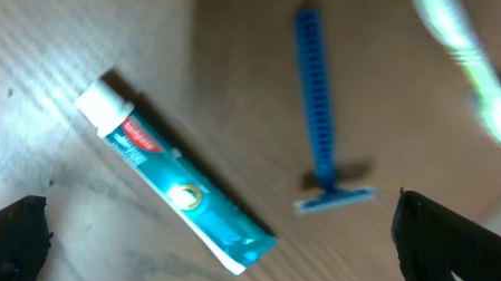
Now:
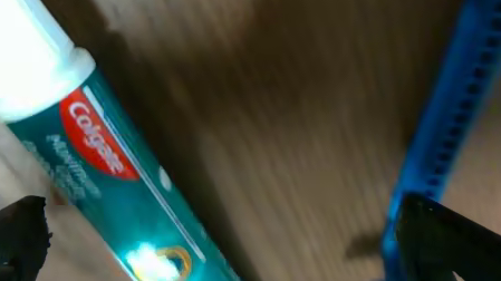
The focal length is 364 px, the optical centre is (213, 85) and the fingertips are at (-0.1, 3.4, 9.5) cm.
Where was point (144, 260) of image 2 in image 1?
[176, 193]
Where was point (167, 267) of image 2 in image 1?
[188, 194]
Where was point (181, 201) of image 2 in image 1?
[189, 163]
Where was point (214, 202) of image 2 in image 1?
[212, 166]
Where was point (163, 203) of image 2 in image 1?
[177, 163]
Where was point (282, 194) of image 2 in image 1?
[247, 156]
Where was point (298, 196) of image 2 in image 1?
[257, 156]
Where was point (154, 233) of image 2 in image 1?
[176, 178]
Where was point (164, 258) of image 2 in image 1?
[184, 189]
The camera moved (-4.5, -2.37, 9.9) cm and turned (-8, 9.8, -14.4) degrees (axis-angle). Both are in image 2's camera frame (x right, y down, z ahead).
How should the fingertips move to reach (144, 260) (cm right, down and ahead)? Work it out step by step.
In image 1: (176, 193)
Lens distortion: small
Corrected for the turn = (176, 193) rotated by (8, -9.8, 14.4) degrees = (94, 123)
Disparity in y = 123 - 260 = -137 px
Pixels from centre = 123 - 85 = 38 px
Depth = (focal length * move down - pixels from centre * move ahead) / disparity = (364 * (-2.37) - 38 * 9.9) / (-137) = (-862.68 - 376.2) / (-137) = -1238.88 / (-137) = 9.0 cm
Right of the camera = (x - centre x) * depth / focal length = (144 - 213) * 9.0 / 364 = -1.7 cm
Down from the camera = (y - centre y) * depth / focal length = (260 - 85) * 9.0 / 364 = 4.3 cm
Offset = (right, down, depth) - fingertips = (-1.7, 4.3, 9.0) - (-0.1, 3.4, 9.5) = (-1.6, 0.9, -0.5) cm
Between the fingers? yes
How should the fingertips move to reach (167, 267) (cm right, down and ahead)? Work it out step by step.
In image 1: (188, 194)
Lens distortion: small
Corrected for the turn = (188, 194) rotated by (8, -9.8, 14.4) degrees = (106, 126)
Disparity in y = 126 - 267 = -141 px
Pixels from centre = 126 - 85 = 41 px
Depth = (focal length * move down - pixels from centre * move ahead) / disparity = (364 * (-2.37) - 41 * 9.9) / (-141) = (-862.68 - 405.9) / (-141) = -1268.58 / (-141) = 9.0 cm
Right of the camera = (x - centre x) * depth / focal length = (167 - 213) * 9.0 / 364 = -1.1 cm
Down from the camera = (y - centre y) * depth / focal length = (267 - 85) * 9.0 / 364 = 4.5 cm
Offset = (right, down, depth) - fingertips = (-1.1, 4.5, 9.0) - (-0.1, 3.4, 9.5) = (-1.0, 1.1, -0.5) cm
Between the fingers? yes
